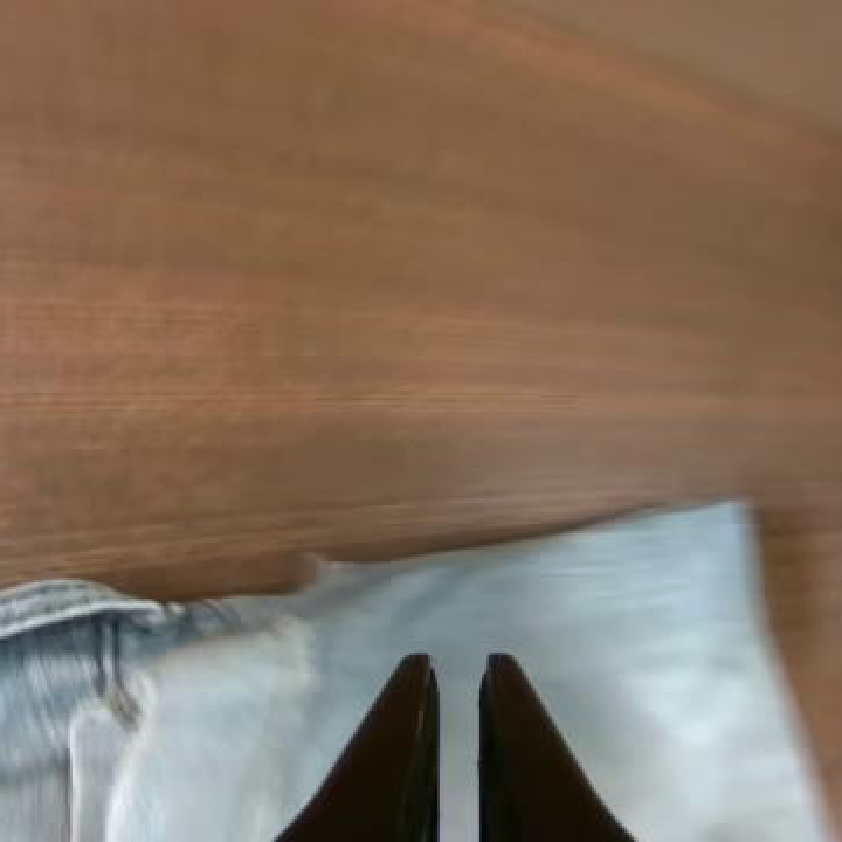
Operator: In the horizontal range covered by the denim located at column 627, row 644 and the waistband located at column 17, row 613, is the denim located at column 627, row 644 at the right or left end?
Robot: right
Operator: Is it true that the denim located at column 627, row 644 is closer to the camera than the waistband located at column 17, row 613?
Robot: no
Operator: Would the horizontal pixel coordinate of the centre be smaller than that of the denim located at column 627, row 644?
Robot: yes
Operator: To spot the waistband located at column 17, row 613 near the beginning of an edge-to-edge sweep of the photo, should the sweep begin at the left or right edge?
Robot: left
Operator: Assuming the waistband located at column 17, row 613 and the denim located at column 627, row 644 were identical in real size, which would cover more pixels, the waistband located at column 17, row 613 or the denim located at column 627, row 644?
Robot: the waistband
